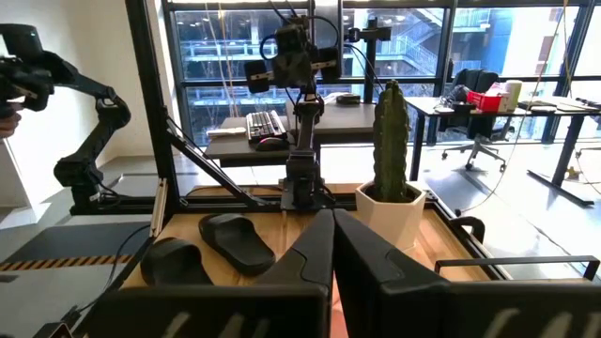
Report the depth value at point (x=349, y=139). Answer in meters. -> 1.147 meters
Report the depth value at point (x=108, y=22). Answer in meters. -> 3.322 meters
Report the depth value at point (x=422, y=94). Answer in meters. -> 4.037 meters
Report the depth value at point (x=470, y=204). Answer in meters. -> 2.795 meters
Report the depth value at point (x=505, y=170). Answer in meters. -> 3.471 meters
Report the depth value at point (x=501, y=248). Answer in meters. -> 2.210 meters
